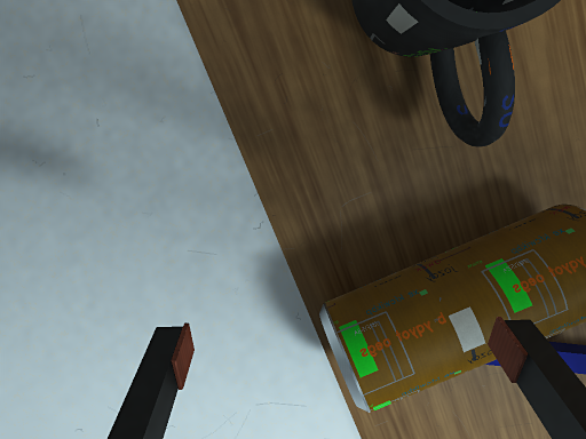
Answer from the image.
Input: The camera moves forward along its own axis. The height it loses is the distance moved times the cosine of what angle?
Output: 13°.
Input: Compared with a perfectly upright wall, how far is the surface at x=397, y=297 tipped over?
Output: 25°.
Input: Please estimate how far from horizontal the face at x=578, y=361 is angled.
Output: 0°.
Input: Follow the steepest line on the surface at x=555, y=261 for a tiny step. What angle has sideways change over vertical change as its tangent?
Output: 51°.
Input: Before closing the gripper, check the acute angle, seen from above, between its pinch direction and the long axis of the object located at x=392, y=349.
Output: 21°.
